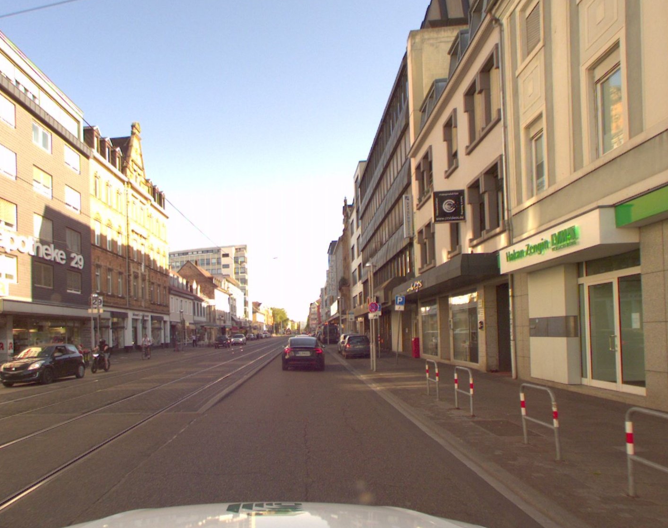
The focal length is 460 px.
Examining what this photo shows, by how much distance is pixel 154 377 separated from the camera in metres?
16.1

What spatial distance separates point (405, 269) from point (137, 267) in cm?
2793

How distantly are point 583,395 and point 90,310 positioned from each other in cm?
3005

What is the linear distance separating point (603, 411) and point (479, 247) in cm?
931

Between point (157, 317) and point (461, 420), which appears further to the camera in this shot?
point (157, 317)

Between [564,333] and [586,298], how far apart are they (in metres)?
0.95

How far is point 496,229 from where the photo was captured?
1573 centimetres

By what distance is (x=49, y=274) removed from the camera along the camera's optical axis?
2810 cm

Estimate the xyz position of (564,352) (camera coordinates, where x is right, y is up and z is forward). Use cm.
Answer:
(541, -217, 1199)

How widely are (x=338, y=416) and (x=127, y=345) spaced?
3773cm

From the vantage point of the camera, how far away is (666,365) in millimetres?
8808

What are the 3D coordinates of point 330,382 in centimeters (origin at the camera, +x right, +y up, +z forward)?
(-20, -385, 1487)

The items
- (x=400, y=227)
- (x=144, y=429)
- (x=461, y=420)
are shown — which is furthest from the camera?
(x=400, y=227)

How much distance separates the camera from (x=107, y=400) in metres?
10.3

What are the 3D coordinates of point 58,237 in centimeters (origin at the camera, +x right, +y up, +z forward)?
(-1909, 190, 2960)

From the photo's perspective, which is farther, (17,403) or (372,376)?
(372,376)

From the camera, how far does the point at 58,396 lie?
11.0 m

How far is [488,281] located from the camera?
54.4 feet

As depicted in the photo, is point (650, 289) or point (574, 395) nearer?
point (650, 289)

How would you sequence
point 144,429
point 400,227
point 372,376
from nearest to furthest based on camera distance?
point 144,429 → point 372,376 → point 400,227

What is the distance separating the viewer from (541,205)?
13424mm

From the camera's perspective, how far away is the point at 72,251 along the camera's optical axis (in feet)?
104

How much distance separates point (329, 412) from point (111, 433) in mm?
4203
